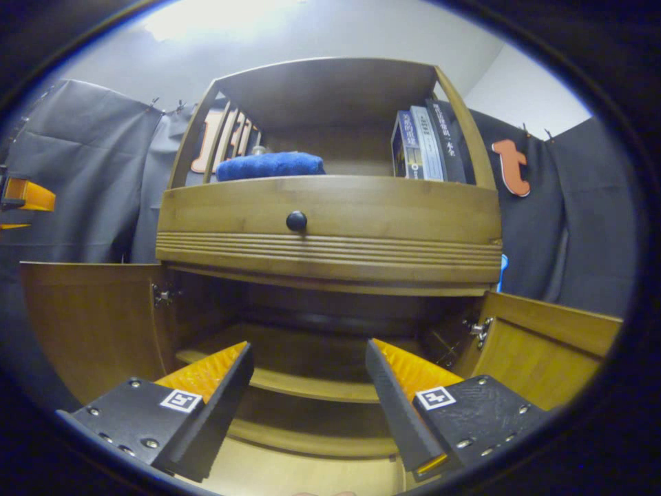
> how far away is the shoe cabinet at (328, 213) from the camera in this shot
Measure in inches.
From where the picture was taken, the shoe cabinet at (328, 213) is about 10.5 inches away.
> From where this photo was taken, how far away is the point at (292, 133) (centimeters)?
The point at (292, 133) sits 70.5 centimeters from the camera.
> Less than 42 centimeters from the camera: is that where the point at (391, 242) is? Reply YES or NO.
YES
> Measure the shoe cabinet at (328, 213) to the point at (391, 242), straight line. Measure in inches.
From the shoe cabinet at (328, 213) to the point at (391, 242) it is 3.3 inches.
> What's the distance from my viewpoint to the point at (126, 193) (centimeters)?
The camera sees the point at (126, 193) at a depth of 48.4 centimeters.
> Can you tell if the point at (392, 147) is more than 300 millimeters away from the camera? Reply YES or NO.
YES
